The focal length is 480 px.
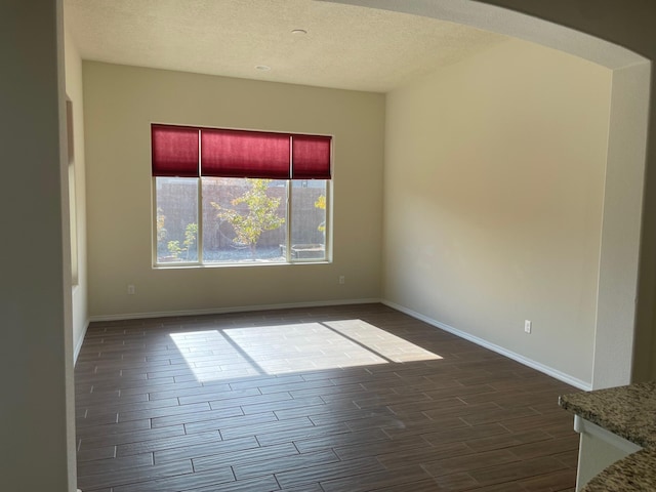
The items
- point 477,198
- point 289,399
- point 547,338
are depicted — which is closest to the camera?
point 289,399

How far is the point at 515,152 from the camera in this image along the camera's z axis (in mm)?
4539

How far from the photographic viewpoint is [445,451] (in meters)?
2.82

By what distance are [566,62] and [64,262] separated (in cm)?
394

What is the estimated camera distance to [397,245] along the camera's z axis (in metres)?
6.65

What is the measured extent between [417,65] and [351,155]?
1.71 metres

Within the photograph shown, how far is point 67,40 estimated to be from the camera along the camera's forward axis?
4.34m

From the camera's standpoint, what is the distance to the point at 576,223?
12.9 feet

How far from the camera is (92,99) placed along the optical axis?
5535 mm

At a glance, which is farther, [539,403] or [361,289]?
[361,289]

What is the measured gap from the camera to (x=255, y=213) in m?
6.46

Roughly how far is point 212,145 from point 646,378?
512 cm

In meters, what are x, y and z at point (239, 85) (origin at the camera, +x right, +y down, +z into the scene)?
(-1.12, -2.03, 6.13)

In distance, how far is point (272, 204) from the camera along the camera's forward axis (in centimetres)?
654

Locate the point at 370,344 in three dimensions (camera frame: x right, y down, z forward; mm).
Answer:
(435, 1011, 4953)

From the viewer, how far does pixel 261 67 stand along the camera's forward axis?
5.58 meters

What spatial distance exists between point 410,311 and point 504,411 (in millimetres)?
2947

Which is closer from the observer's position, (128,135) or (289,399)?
(289,399)

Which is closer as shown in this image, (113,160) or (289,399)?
(289,399)

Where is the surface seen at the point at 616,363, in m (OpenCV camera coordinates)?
(1.74, 0.71, 2.92)

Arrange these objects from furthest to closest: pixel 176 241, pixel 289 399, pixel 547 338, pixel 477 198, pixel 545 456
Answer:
pixel 176 241
pixel 477 198
pixel 547 338
pixel 289 399
pixel 545 456

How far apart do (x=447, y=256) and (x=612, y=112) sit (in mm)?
2792

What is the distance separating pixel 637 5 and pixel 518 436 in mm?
2628
